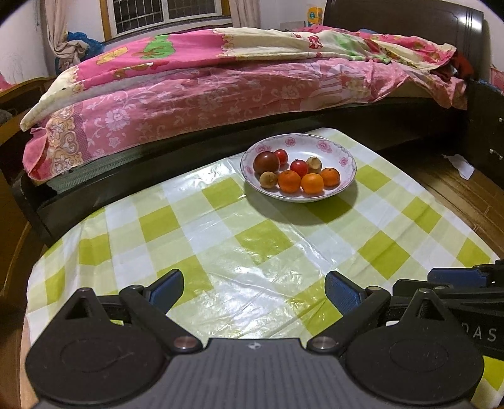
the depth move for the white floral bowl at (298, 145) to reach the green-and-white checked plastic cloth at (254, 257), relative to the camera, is closer
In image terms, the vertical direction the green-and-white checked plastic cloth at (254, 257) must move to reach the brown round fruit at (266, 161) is up.
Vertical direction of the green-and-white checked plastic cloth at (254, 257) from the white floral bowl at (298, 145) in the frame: down
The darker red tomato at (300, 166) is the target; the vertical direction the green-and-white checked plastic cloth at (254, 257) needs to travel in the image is up.
